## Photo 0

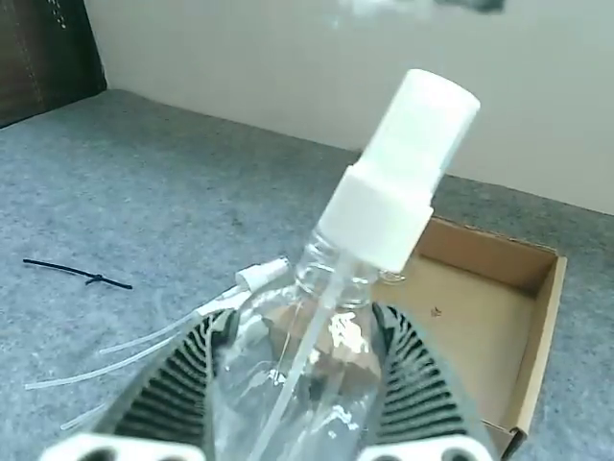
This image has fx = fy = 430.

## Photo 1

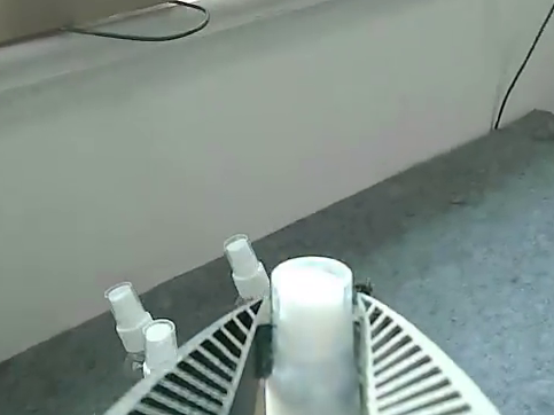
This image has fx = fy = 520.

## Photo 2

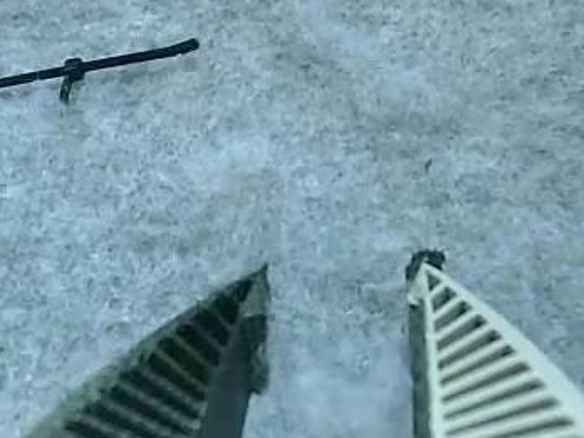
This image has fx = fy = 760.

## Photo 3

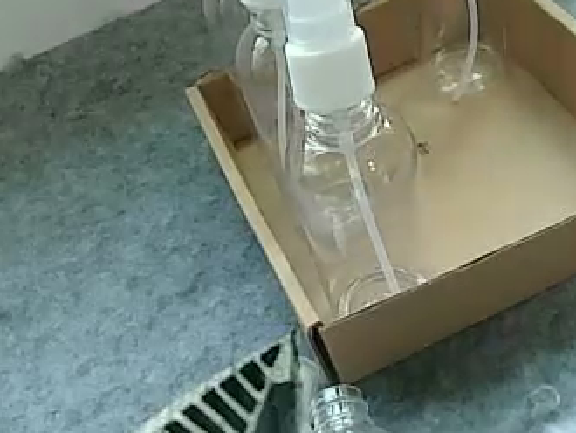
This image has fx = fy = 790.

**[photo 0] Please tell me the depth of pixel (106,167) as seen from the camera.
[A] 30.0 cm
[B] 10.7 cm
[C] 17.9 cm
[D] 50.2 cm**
D

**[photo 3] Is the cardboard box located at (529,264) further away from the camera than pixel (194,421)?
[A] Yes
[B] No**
A

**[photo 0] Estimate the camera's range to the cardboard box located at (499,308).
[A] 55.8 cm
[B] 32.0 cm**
B

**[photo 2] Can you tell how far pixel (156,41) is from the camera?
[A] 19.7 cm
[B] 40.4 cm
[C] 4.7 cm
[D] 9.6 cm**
A

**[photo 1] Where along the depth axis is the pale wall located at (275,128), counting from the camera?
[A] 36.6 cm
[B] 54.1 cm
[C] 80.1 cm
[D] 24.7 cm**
B

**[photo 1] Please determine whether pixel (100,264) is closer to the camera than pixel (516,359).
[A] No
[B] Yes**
A

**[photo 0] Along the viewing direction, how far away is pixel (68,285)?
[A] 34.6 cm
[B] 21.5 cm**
A

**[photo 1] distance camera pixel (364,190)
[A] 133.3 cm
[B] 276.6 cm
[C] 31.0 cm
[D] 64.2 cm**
D

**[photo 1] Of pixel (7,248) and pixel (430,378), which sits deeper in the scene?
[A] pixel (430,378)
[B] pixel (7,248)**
B

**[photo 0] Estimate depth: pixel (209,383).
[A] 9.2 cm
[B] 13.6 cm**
A

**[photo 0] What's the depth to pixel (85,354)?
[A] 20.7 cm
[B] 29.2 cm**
B

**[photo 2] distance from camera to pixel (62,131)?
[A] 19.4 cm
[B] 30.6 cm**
A

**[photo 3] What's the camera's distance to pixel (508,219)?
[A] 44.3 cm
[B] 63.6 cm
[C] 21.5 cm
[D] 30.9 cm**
D

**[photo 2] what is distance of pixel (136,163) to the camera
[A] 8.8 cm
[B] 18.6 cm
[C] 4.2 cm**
B

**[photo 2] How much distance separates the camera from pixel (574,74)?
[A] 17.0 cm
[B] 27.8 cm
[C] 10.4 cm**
A

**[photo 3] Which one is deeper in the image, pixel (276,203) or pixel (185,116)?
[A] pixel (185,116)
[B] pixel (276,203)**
A

